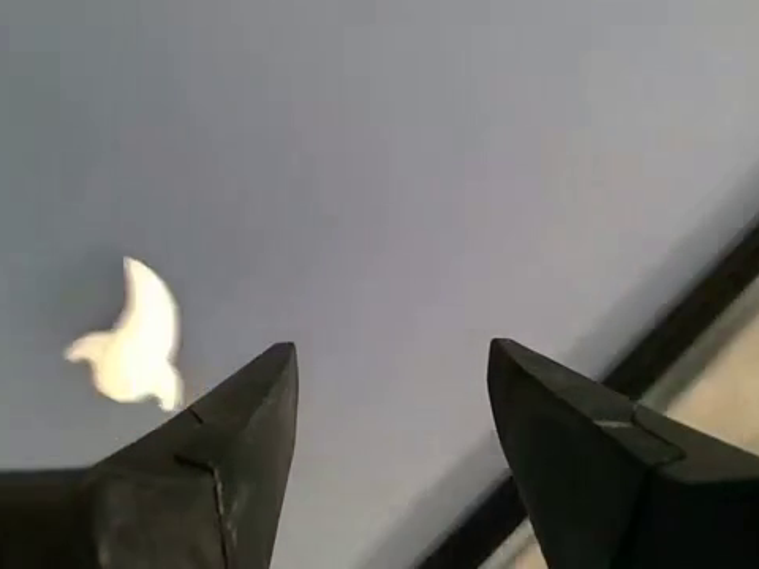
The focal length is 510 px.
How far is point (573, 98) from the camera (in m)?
0.16
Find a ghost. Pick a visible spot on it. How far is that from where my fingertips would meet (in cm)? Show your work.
Where the fingertips would meet: pixel (386, 370), depth ≈ 10.9 cm
Ghost: pixel (135, 339), depth ≈ 12.6 cm
Ahead = object depth − fingertip depth = 12.6 − 10.9 = 1.7 cm
Right of the fingertips ≈ -6.0 cm
Down from the fingertips ≈ -0.5 cm
Total distance = √(ahead² + right² + down²) = √(1.7² + (-6.0)² + (-0.5)²) = 6.3 cm
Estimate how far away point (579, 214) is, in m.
0.17
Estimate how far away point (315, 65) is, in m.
0.12
